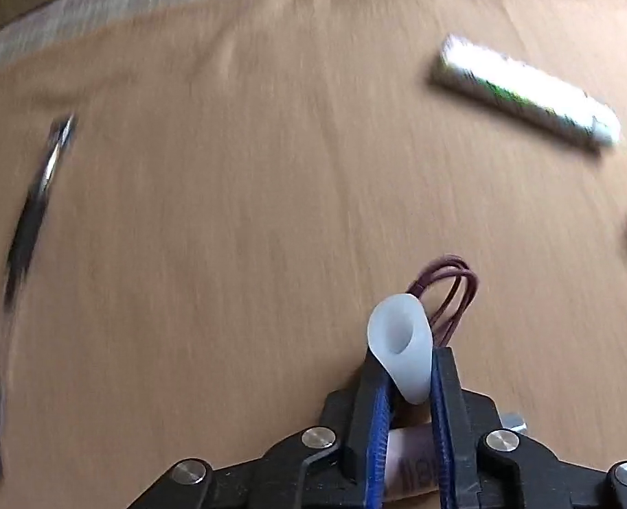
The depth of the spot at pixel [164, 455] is 121 millimeters.
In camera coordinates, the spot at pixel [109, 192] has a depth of 149 millimeters.
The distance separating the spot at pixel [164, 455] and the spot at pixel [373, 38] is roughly 179 millimeters.
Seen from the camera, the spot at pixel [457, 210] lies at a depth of 139 millimeters.
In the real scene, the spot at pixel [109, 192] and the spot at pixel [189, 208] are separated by 36 millimeters, point to point.
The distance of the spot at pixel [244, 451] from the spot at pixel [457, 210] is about 107 millimeters.
